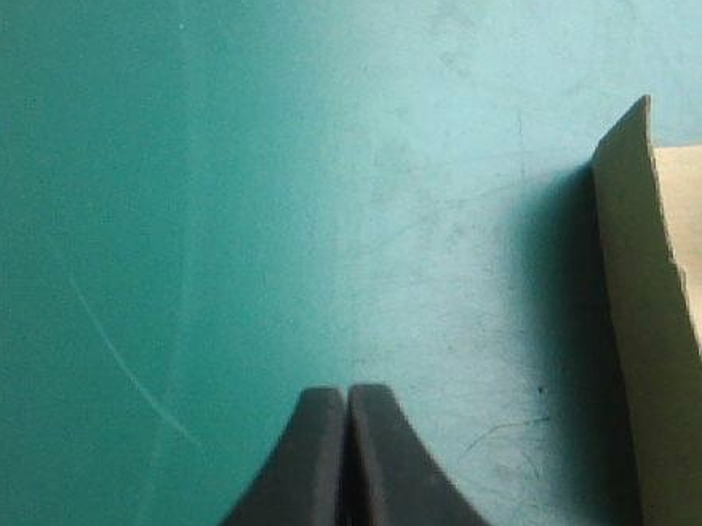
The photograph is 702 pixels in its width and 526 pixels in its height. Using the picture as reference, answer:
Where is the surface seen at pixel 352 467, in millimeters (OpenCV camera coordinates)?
(0, 25, 98)

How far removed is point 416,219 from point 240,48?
0.12 metres

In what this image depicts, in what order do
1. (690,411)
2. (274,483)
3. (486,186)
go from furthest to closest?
(486,186) → (690,411) → (274,483)

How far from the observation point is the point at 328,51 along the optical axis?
37.0 cm

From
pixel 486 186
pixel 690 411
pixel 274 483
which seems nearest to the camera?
pixel 274 483

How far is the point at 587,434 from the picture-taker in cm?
35.4

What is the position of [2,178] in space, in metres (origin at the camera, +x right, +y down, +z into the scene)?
(-0.158, -0.039, 0.356)

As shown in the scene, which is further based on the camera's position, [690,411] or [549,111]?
[549,111]

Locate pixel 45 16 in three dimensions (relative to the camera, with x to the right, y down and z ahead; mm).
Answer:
(-143, -116, 367)

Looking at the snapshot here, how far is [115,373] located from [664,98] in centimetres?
28.1

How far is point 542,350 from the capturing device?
0.36 metres

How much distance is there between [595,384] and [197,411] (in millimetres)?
176

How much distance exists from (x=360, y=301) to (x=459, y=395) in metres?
0.06

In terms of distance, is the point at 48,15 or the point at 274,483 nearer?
the point at 274,483

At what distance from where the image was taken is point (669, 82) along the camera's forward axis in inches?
14.75

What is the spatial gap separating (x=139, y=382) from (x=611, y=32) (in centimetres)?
27.2

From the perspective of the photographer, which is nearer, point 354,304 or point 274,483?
point 274,483

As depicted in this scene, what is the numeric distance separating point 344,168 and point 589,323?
131 millimetres

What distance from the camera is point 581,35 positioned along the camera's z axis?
376mm

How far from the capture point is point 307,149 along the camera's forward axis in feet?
1.20

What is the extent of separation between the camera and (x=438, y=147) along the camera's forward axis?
367mm

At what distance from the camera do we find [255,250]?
358mm

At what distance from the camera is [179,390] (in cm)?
34.8
